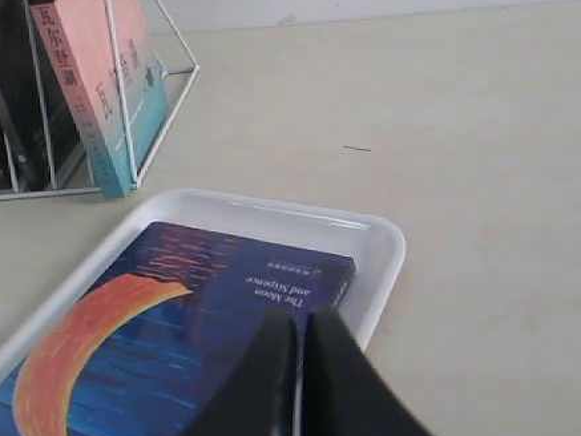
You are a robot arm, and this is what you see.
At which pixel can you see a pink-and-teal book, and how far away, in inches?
(81, 48), 16.8 in
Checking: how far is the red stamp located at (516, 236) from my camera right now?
no red stamp in view
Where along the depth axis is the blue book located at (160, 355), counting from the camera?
13.5 in
